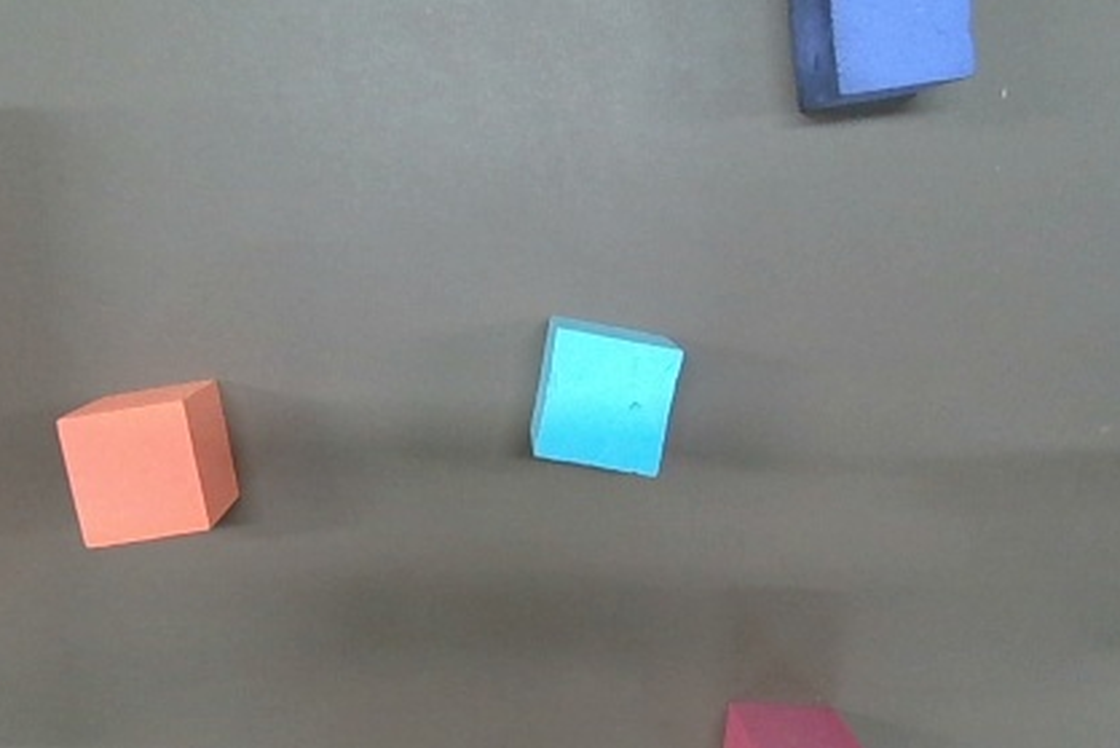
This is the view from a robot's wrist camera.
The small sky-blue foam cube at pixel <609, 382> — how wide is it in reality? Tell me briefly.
Roughly 5.9 centimetres.

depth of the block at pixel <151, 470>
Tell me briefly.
Depth: 47.1 centimetres.

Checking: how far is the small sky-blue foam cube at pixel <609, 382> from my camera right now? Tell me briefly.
Roughly 46.6 centimetres from the viewpoint.

